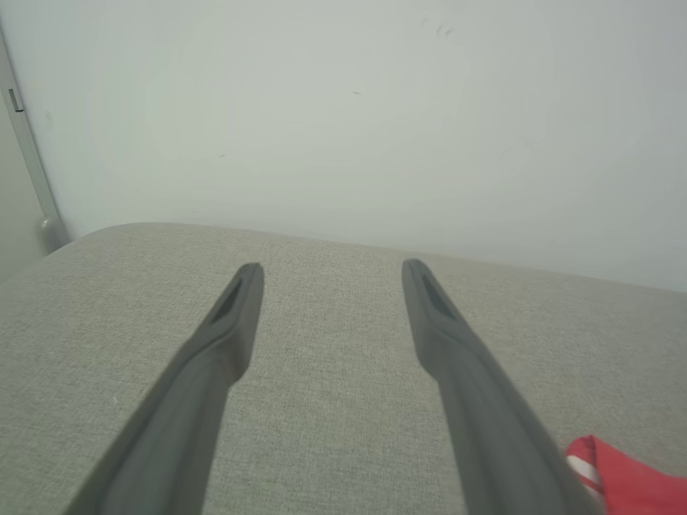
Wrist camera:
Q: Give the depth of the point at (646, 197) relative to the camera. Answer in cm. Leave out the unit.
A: 53.7
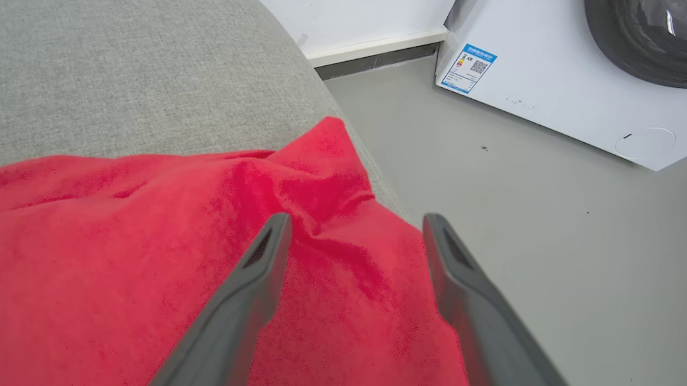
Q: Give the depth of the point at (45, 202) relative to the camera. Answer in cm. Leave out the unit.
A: 11.8
